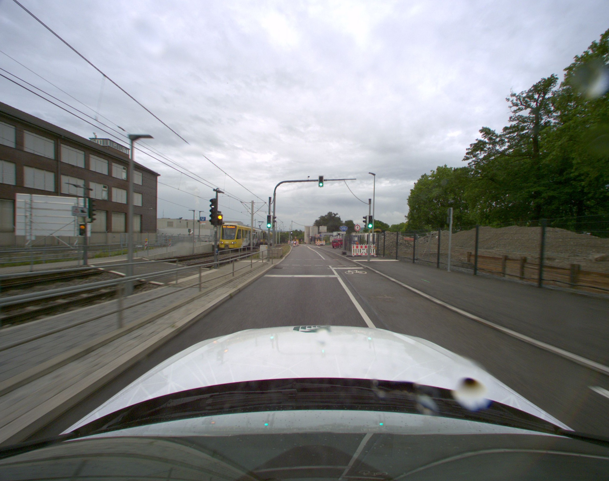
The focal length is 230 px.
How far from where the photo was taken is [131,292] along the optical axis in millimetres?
6427

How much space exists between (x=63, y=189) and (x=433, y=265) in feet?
156

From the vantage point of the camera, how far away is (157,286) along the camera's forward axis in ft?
25.9

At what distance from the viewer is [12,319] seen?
16.1ft

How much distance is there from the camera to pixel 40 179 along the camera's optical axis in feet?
98.3

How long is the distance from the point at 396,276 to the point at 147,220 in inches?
2233

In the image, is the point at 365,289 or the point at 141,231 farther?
the point at 141,231

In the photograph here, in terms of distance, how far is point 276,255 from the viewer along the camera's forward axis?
19.0 meters

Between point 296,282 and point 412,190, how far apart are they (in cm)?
7964

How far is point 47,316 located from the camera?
527 centimetres

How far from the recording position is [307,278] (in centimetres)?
907

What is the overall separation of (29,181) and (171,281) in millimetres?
37092

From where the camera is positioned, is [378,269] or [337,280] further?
[378,269]

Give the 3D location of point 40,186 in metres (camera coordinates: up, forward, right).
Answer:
(6.79, 29.95, -35.26)

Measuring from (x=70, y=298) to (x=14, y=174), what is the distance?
36.1 metres

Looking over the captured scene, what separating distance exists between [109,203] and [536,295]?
5391cm

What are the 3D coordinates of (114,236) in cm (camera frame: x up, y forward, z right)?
(53, 4182, -3566)

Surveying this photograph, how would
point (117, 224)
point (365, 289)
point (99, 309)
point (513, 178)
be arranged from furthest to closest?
point (117, 224) → point (513, 178) → point (365, 289) → point (99, 309)

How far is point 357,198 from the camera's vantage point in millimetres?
17469

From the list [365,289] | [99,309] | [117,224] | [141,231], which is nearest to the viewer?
[99,309]

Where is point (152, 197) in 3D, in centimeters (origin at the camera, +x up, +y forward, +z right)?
(917, 5119, -3522)

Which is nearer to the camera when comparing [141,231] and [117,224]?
[117,224]

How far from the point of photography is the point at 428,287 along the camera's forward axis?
6821mm
